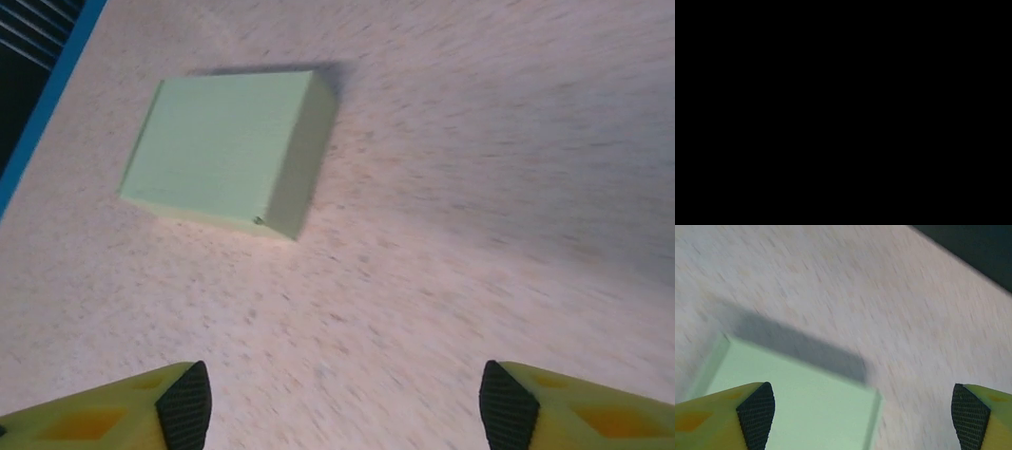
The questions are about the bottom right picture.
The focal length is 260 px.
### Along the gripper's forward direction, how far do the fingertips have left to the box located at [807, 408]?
7.9 cm

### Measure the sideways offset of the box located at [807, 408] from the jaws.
Left by 4.5 cm

